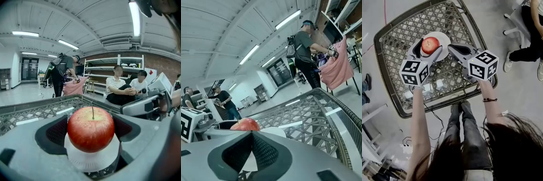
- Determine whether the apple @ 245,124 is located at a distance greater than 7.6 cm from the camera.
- Yes.
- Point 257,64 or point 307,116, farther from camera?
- Point 257,64.
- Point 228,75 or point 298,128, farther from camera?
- Point 228,75.
